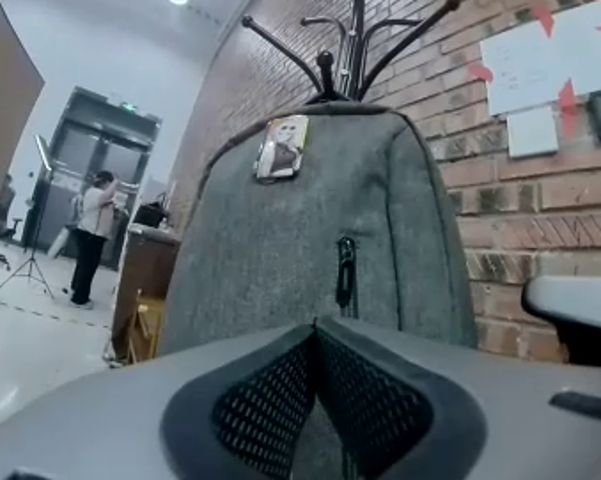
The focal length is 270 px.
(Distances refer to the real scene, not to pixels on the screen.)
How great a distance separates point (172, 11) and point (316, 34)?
401.8 cm

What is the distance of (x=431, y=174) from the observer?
0.195 meters

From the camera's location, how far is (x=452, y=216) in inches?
7.48

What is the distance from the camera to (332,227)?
190 millimetres

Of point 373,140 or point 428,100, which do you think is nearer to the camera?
point 373,140

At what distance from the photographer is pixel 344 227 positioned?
0.189 m

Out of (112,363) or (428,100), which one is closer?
(428,100)

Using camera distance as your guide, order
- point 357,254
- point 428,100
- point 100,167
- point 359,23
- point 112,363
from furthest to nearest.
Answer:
point 100,167 → point 112,363 → point 428,100 → point 359,23 → point 357,254

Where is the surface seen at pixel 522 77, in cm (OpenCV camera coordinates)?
(43.5, -30.2, 36.4)

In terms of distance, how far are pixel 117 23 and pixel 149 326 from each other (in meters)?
4.575

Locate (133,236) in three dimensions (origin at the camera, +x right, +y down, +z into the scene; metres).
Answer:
(-1.038, 0.004, 1.540)

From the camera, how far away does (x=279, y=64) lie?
4.552 ft

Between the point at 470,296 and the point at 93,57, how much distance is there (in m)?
4.941

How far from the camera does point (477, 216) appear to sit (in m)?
0.441

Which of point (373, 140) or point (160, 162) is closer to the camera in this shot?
point (373, 140)

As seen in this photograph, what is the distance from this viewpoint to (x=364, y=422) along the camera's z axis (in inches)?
3.42

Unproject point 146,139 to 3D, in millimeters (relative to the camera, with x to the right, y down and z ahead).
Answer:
(-2342, -1448, 3527)

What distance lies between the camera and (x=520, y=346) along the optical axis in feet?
1.156

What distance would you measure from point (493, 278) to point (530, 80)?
385mm

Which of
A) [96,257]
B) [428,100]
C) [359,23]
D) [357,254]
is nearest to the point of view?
[357,254]

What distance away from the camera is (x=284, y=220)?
20.1cm

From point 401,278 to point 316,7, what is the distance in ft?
5.467

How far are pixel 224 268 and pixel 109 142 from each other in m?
4.389
